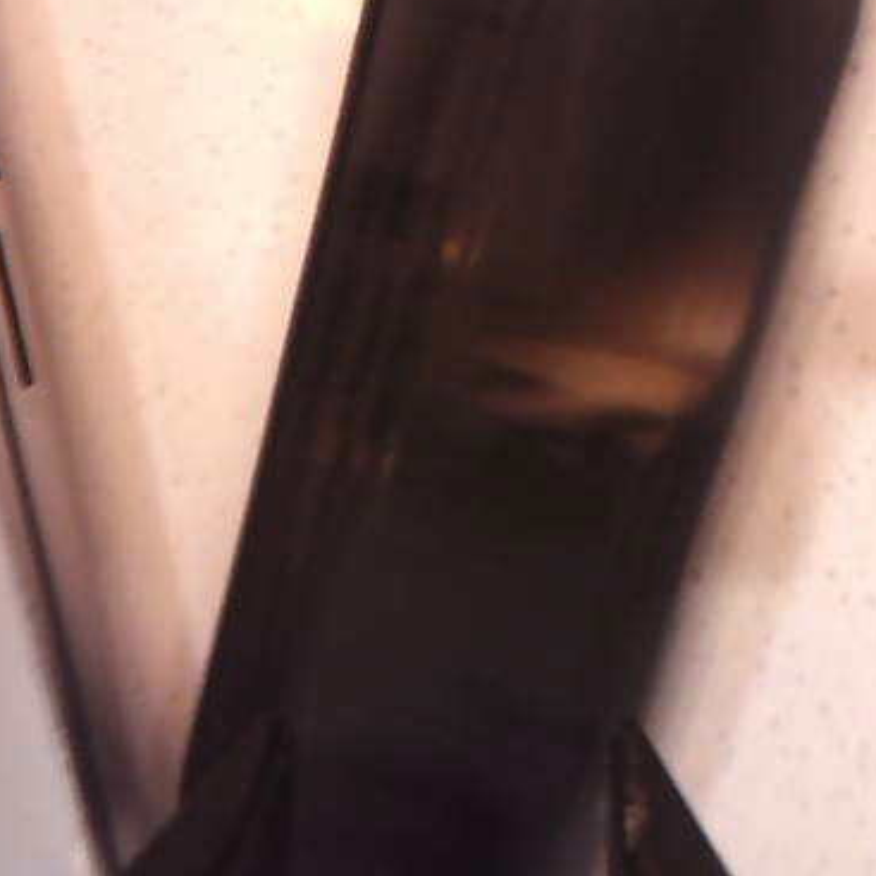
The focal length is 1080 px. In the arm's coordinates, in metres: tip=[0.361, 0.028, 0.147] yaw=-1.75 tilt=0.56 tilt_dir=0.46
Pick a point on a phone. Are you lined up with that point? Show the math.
Phone: pixel (607, 27)
Where the gripper would land: (623, 595)
Offset right in the image ≈ -0.003 m
Offset up in the image ≈ 0.071 m
Image right, in the arm's axes = (cos(yaw), sin(yaw)) = (cos(-1.75), sin(-1.75)) = (-0.178, -0.984)
Image up, in the arm's axes = (-sin(yaw), cos(yaw)) = (0.984, -0.178)
Move = offset right × image right + offset up × image up = -0.003 × (-0.178, -0.984) + 0.071 × (0.984, -0.178) = (0.070, -0.010) m
Goal = tip + move = (0.361, 0.028) + (0.070, -0.010) = (0.431, 0.018) m
Distance to move = √(0.070² + (-0.010)²) = 0.071 m
Lined up (within 0.02 m)? 0.071 ≥ 0.02, so no
